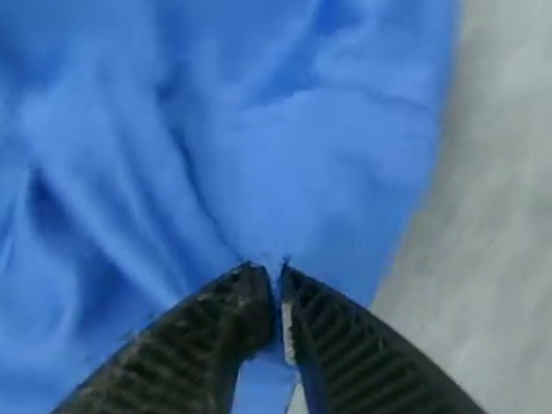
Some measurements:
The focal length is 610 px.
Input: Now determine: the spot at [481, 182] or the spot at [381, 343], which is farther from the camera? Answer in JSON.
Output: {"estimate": "spot at [481, 182]"}
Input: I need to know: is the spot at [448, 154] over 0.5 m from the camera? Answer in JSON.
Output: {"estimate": false}
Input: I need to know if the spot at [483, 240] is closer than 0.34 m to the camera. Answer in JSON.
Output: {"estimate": true}
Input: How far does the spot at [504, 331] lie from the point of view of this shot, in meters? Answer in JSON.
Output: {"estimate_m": 0.229}
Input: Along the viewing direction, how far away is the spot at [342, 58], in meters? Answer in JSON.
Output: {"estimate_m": 0.202}
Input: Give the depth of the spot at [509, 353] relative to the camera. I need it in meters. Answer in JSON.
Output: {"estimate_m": 0.230}
